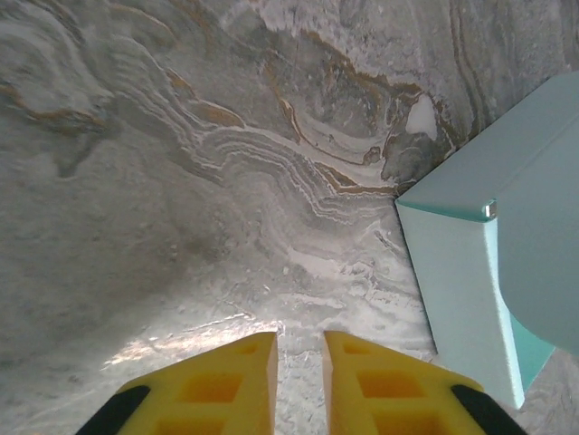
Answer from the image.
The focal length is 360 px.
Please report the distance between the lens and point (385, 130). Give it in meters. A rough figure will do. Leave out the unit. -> 0.14
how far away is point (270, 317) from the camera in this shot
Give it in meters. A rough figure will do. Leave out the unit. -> 0.13
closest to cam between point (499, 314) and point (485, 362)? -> point (499, 314)
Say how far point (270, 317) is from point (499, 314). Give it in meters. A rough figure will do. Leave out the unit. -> 0.08
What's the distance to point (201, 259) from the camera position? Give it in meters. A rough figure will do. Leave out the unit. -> 0.11
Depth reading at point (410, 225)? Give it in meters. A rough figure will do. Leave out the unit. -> 0.15
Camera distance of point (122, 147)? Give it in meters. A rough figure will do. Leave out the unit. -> 0.09
